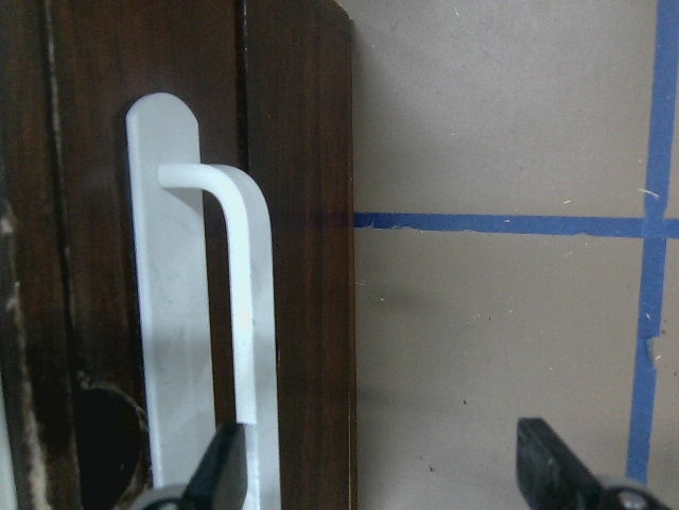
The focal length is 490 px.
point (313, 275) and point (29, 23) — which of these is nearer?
point (29, 23)

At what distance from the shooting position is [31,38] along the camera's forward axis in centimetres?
11.5

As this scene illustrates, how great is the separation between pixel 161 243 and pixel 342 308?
0.157 meters

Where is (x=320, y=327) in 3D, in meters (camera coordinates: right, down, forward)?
(-0.013, 0.041, 0.266)

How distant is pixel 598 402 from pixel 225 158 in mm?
225

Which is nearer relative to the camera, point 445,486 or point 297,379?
point 297,379

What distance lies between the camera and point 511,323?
0.273 metres

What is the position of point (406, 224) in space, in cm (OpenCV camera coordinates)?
(3.6, -1.6, 29.1)

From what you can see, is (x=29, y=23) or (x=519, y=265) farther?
(x=519, y=265)

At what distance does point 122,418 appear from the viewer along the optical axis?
147 millimetres

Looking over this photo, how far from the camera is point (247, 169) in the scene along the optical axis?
19.6 cm

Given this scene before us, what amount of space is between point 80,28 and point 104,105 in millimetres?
20

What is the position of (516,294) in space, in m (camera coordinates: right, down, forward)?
(0.094, 0.024, 0.270)

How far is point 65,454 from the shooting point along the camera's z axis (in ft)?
0.419

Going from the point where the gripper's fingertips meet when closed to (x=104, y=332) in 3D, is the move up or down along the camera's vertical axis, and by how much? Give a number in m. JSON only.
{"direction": "up", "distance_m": 0.037}

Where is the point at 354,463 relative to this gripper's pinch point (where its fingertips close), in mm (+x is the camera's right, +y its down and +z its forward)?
(-5, 78, 161)

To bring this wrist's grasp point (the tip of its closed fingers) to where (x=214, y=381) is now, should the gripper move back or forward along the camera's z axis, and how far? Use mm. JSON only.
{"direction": "forward", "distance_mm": 21}

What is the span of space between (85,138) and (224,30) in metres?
0.076

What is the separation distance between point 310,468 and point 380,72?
0.737ft

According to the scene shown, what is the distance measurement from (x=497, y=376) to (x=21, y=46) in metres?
0.261

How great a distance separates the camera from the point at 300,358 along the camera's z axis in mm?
246

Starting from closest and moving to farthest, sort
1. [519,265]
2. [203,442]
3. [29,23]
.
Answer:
[29,23] → [203,442] → [519,265]

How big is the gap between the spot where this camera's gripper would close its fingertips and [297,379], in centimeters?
9.2

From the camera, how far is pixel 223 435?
0.464ft

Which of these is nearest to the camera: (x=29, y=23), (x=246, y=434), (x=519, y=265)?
(x=29, y=23)

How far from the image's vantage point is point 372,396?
0.313 meters

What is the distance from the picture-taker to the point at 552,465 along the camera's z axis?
0.118 m
